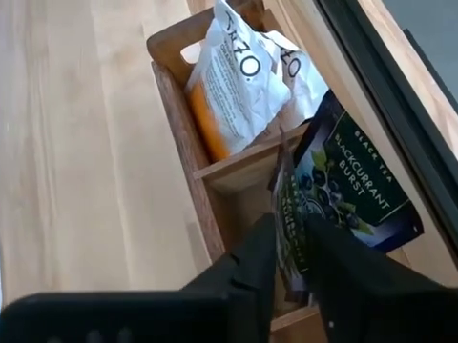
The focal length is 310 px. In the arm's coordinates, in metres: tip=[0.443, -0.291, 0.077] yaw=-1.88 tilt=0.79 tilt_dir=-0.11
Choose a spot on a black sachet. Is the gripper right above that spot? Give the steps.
Black sachet: pixel (356, 191)
Going straight down, the gripper lands at: (310, 255)
Error right in the picture ≈ 0.022 m
Error up in the picture ≈ 0.013 m
Picture right, in the arm's axes = (cos(yaw), sin(yaw)) = (cos(-1.88), sin(-1.88)) = (-0.304, -0.953)
Picture up, in the arm's axes = (-sin(yaw), cos(yaw)) = (0.953, -0.304)
Move = error right · picture right + error up · picture up = 0.022 · (-0.304, -0.953) + 0.013 · (0.953, -0.304) = (0.006, -0.025) m
Target = tip + move = (0.443, -0.291) + (0.006, -0.025) = (0.449, -0.316) m
Distance to move = √(0.006² + (-0.025)²) = 0.026 m
Lined up (within 0.02 m)? 0.026 ≥ 0.02, so no
